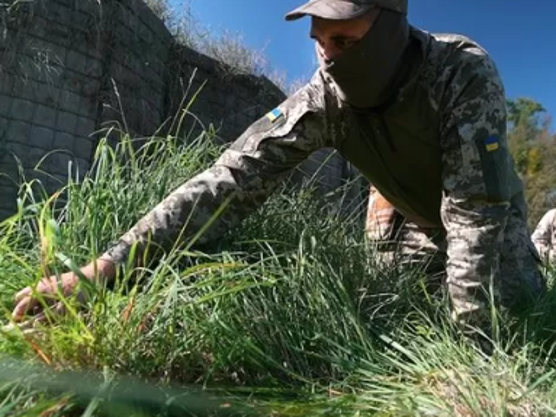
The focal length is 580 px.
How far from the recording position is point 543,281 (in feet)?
7.83

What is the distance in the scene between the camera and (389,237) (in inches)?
108

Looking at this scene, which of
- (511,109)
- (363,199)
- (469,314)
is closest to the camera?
(469,314)

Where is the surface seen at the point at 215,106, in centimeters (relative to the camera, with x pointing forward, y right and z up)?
(533, -55, 92)

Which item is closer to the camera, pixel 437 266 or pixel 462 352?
pixel 462 352

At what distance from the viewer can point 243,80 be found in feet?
18.1

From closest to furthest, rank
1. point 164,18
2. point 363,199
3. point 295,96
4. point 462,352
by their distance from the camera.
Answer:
point 462,352 < point 295,96 < point 363,199 < point 164,18

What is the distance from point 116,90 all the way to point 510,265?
9.14 feet

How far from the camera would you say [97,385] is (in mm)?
1043

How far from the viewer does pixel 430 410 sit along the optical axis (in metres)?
1.08

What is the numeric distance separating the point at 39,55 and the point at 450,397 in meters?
3.32

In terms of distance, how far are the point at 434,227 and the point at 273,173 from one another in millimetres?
924

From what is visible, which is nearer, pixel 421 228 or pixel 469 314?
pixel 469 314

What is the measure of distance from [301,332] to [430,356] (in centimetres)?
36

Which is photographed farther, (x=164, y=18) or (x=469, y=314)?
(x=164, y=18)

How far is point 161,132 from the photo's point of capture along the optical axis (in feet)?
15.3

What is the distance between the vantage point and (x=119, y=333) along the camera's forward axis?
1185mm

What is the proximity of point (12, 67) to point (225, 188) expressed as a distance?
226 centimetres

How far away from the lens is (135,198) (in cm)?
198

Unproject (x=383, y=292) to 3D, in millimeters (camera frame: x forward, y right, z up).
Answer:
(1978, 373, -294)

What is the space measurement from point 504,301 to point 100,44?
309 cm

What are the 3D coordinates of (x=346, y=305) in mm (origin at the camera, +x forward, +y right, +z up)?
(1710, 208, -292)

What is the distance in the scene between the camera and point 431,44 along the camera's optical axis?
217 centimetres
